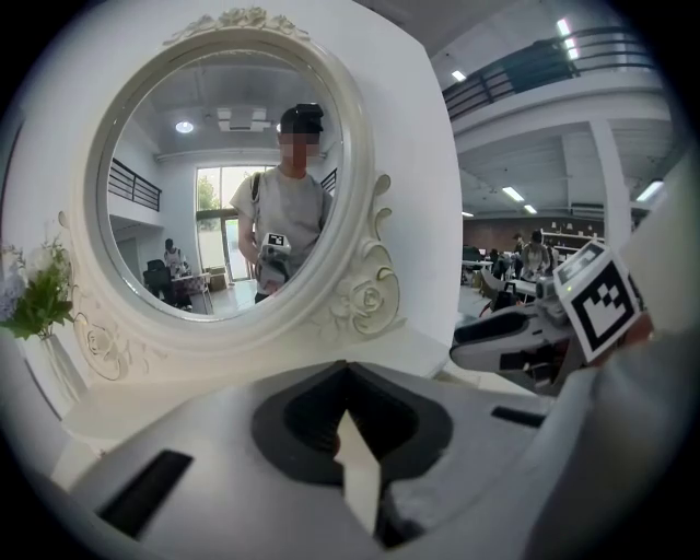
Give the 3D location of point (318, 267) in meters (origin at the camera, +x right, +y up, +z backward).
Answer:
(-0.044, 0.019, -0.244)

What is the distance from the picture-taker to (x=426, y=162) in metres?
0.34

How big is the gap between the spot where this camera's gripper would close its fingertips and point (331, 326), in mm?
181

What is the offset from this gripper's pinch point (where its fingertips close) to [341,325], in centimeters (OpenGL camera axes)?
(-2.0, -2.9, -18.3)

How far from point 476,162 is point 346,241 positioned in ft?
11.41

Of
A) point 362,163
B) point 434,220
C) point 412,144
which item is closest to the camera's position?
point 362,163

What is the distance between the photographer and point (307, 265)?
0.25 meters

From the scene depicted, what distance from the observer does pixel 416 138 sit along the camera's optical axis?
0.31m

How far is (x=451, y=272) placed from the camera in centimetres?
47.2

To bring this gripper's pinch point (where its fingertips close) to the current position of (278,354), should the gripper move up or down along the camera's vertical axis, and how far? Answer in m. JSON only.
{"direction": "down", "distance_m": 0.074}

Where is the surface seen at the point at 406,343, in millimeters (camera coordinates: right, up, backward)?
(117, -130, -311)

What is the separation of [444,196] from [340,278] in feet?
1.29

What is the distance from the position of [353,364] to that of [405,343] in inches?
9.88

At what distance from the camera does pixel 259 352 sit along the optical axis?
239 millimetres

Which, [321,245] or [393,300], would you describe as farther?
[393,300]

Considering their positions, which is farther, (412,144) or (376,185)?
(412,144)

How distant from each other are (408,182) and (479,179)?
4148mm

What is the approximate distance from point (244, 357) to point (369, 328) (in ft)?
0.76

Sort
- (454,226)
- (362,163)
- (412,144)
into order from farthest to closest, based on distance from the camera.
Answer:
1. (454,226)
2. (412,144)
3. (362,163)

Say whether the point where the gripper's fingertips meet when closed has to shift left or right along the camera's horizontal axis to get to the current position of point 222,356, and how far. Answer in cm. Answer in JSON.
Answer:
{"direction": "left", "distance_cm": 20.0}

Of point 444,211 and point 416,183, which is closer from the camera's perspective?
point 416,183

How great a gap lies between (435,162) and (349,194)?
1.071 feet

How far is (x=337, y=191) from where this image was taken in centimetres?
25.7

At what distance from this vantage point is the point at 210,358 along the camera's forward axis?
203 mm

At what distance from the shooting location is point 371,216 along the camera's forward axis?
0.907 ft

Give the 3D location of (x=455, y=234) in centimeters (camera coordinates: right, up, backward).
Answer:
(34.0, 14.4, -45.9)

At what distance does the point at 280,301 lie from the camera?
23.3 centimetres
